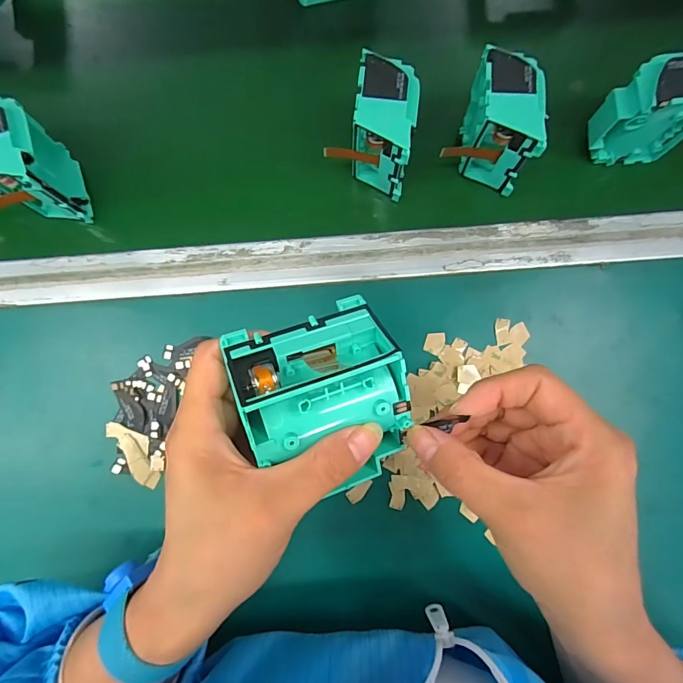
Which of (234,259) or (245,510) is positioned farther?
(234,259)

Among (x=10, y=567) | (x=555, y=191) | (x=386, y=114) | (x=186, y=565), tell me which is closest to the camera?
(x=186, y=565)

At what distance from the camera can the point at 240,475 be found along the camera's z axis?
0.570ft

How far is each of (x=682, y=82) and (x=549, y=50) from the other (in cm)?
13.3

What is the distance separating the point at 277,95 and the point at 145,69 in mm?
123

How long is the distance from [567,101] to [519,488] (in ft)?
1.115

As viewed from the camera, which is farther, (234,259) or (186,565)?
(234,259)

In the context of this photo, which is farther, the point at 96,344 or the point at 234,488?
the point at 96,344

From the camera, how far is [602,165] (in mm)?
349

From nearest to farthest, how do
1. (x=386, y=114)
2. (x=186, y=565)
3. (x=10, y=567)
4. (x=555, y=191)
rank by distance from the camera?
(x=186, y=565)
(x=386, y=114)
(x=10, y=567)
(x=555, y=191)

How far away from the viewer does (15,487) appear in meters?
0.318

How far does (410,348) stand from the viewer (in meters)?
0.323

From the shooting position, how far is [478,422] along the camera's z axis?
0.667ft

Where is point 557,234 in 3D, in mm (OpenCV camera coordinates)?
(170, -84, 333)

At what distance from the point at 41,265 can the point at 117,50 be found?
0.211 m

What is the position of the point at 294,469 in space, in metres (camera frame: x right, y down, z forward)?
(-0.019, 0.053, 0.175)

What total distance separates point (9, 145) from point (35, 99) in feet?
0.497

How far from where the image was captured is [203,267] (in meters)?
0.335

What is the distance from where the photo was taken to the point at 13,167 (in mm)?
278

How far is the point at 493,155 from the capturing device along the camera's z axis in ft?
1.006

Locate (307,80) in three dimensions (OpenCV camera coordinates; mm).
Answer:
(-32, -247, 400)

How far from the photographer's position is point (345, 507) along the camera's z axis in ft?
1.019

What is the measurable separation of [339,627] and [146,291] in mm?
282
